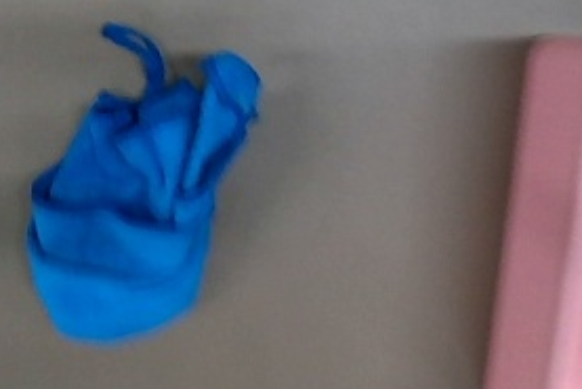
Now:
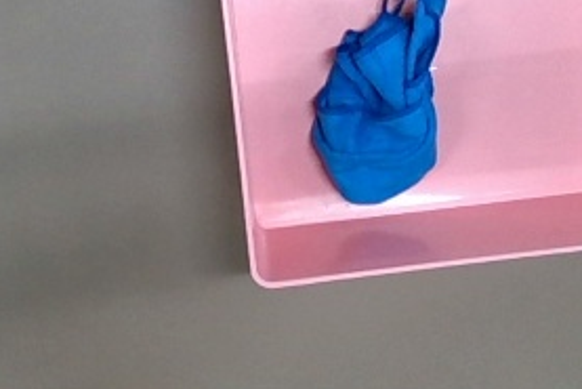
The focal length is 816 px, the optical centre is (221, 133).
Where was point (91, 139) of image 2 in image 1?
[306, 262]
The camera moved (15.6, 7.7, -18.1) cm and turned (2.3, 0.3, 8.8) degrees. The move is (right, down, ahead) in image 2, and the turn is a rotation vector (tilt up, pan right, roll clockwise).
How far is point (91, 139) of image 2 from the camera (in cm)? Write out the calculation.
Same point in image 1: (306, 262)
Lens distortion: small
Corrected for the turn = (306, 262) rotated by (-2.3, -0.3, -8.8) degrees = (324, 281)
Shift in x = 324 - 91 = 233 px
Pixels from centre = 324 - 221 = 103 px
Depth = (focal length · move right - pixels from centre · move ahead) / shift = (816 · 15.6 - 103 · (-18.1)) / 233 = (12729.6 - (-1864.3)) / 233 = 14593.9 / 233 = 62.6 cm
